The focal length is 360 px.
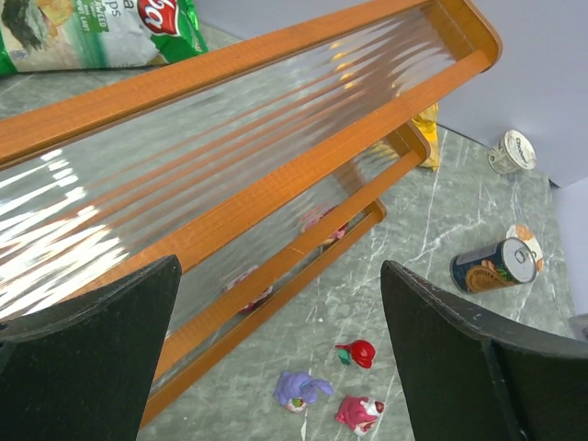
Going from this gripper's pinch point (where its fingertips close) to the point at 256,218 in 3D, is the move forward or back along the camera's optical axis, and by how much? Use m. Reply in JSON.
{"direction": "forward", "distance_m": 0.048}

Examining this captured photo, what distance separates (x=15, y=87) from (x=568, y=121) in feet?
3.11

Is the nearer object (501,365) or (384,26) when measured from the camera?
(501,365)

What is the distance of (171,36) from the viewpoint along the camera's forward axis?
1.564 feet

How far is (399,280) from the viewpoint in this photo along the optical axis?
0.12 metres

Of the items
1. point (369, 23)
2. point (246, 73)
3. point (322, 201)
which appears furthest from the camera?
point (322, 201)

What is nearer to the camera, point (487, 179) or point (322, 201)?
point (322, 201)

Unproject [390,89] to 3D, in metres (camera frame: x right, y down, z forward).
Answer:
(0.081, -0.111, 0.297)

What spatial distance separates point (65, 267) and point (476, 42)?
1.299ft

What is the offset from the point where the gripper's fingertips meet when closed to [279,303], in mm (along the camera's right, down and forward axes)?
(-11, 88, 323)

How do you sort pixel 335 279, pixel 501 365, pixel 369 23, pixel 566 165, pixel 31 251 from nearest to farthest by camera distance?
pixel 501 365
pixel 31 251
pixel 369 23
pixel 335 279
pixel 566 165

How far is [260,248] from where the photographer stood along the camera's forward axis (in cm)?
50.8

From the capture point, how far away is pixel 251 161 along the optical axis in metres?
0.22

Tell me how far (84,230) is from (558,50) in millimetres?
741

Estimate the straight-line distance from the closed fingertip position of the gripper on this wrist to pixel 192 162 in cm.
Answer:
9.3

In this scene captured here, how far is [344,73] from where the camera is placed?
0.28m

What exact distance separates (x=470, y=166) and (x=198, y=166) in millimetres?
714

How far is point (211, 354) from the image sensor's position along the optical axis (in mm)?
416

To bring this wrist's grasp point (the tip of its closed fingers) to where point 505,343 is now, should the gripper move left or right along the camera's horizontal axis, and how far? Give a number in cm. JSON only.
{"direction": "right", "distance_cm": 4.4}

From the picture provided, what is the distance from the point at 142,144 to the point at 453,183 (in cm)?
66.9

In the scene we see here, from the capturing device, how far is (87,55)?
463 millimetres

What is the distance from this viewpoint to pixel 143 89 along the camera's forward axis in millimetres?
195

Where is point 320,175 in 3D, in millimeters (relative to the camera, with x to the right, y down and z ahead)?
(17, -29, 222)

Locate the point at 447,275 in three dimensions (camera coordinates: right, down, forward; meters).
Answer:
(0.275, 0.093, 0.635)

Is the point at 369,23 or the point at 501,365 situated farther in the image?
the point at 369,23

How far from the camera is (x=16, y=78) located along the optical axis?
0.45m

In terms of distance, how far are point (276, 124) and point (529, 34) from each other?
566mm
